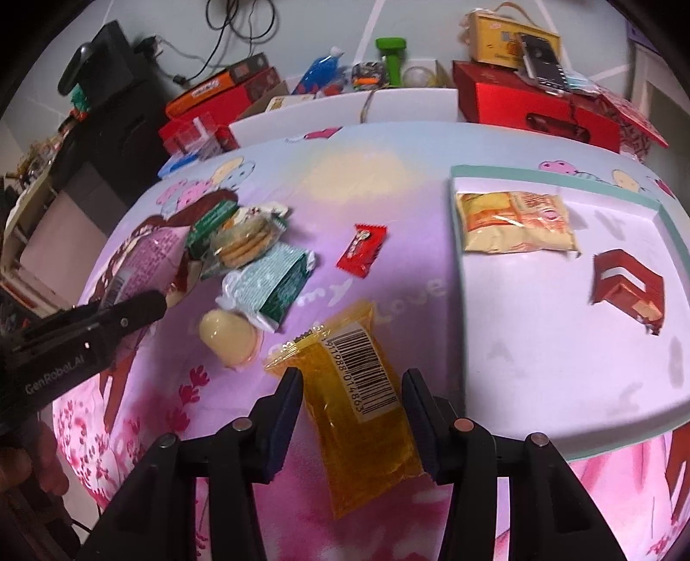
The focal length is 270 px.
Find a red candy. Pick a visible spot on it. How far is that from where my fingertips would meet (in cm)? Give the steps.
Where the fingertips would meet: pixel (351, 377), depth ≈ 12.9 cm
Red candy: pixel (362, 250), depth ≈ 19.0 cm
Ahead = object depth − fingertip depth = 19.0 − 12.9 = 6.1 cm
Right of the fingertips ≈ 0.9 cm
Down from the fingertips ≈ -7.5 cm
Straight-line distance = √(ahead² + right² + down²) = √(6.1² + 0.9² + (-7.5)²) = 9.7 cm
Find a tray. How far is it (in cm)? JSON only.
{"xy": [539, 179], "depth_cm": 18.0}
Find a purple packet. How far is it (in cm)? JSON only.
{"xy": [147, 259], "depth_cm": 12.3}
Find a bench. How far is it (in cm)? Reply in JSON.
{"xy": [388, 181], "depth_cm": 24.1}
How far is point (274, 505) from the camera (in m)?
0.127
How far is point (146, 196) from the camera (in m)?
0.406
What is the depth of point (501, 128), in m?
0.271
